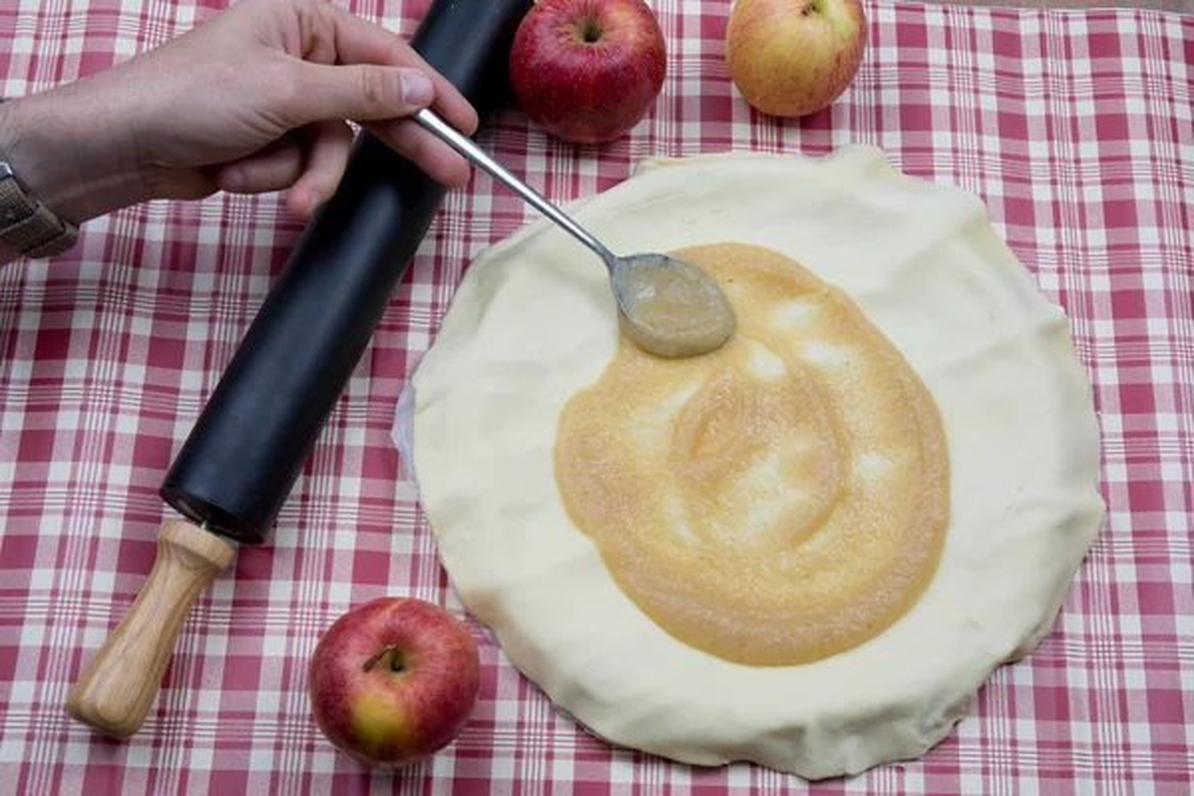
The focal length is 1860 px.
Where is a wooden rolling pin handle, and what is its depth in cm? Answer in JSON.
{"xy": [148, 631], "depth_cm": 80.6}
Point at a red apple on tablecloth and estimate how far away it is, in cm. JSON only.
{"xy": [395, 681], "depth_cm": 78.4}
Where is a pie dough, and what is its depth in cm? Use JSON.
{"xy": [916, 309], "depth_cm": 87.6}
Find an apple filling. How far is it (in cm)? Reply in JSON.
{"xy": [763, 474], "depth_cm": 84.1}
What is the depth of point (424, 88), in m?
0.826
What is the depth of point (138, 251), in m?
0.900
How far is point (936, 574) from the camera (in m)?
0.837
